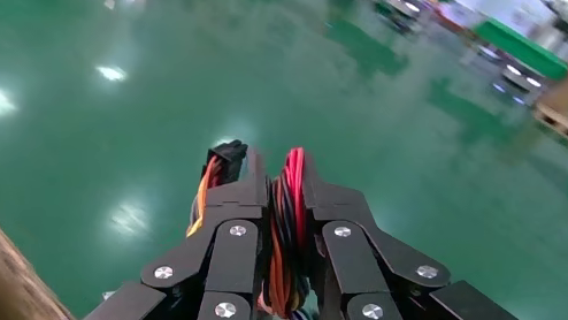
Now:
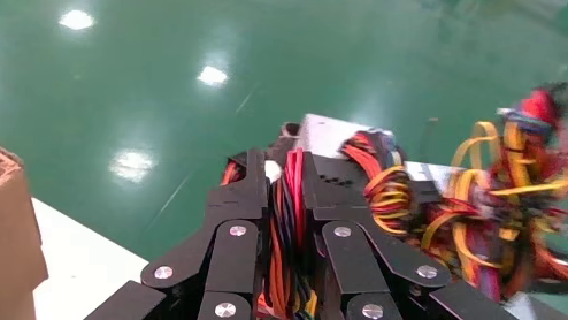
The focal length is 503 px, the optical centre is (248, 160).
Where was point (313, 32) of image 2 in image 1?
[335, 148]
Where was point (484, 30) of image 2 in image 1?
[496, 180]
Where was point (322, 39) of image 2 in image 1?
[342, 156]
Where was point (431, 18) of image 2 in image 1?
[448, 158]
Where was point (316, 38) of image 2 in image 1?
[337, 154]
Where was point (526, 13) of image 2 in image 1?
[538, 171]
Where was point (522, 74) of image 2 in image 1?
[526, 226]
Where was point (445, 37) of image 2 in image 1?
[458, 179]
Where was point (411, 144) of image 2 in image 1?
hidden
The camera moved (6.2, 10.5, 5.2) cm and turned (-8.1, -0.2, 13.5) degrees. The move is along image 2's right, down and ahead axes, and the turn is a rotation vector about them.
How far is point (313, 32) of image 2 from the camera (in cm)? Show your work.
Same point in image 1: (335, 148)
Lens distortion: small
With the camera's turn undone = (335, 148) rotated by (8.1, 0.2, -13.5) degrees = (324, 56)
Shift in y = 56 - 32 = 24 px
Pixels from centre = 56 - 160 = -104 px
Depth = (focal length * move down - pixels from centre * move ahead) / shift = (503 * 10.5 - (-104) * 5.2) / 24 = (5281.5 - (-540.8)) / 24 = 5822.3 / 24 = 242.6 cm
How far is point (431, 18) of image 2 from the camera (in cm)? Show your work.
Same point in image 1: (448, 158)
Lens distortion: small
With the camera's turn undone = (448, 158) rotated by (8.1, 0.2, -13.5) degrees = (439, 39)
Shift in y = 39 - 18 = 21 px
Pixels from centre = 39 - 160 = -121 px
Depth = (focal length * move down - pixels from centre * move ahead) / shift = (503 * 10.5 - (-121) * 5.2) / 21 = (5281.5 - (-629.2)) / 21 = 5910.7 / 21 = 281.5 cm
